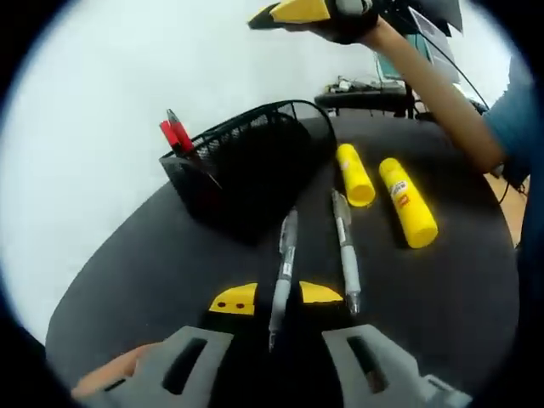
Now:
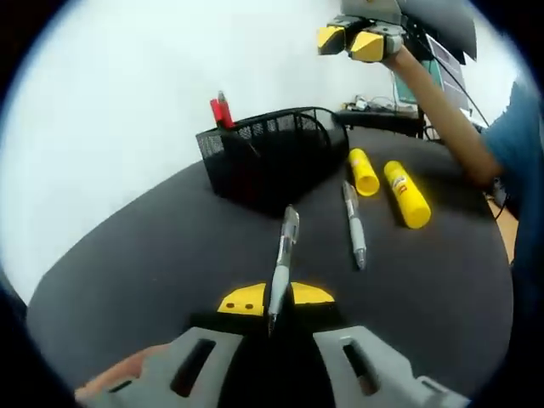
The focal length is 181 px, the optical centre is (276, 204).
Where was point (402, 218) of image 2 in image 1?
[404, 237]
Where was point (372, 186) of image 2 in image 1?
[367, 196]
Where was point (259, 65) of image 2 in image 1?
[231, 59]
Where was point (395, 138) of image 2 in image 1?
[385, 120]
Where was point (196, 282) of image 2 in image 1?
hidden
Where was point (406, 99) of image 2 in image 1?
[391, 75]
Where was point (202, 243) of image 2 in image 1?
[183, 283]
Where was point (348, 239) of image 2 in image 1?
[340, 273]
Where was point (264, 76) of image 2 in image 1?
[237, 69]
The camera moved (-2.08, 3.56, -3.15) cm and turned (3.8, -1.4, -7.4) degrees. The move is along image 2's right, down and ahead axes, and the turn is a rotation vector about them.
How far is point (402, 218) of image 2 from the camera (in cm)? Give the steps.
Same point in image 1: (404, 237)
Lens distortion: too large to triangulate
Depth by eye ≈ 15.5 cm
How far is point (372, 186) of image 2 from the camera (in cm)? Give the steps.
Same point in image 1: (367, 196)
Lens distortion: too large to triangulate
Depth by eye ≈ 19.6 cm
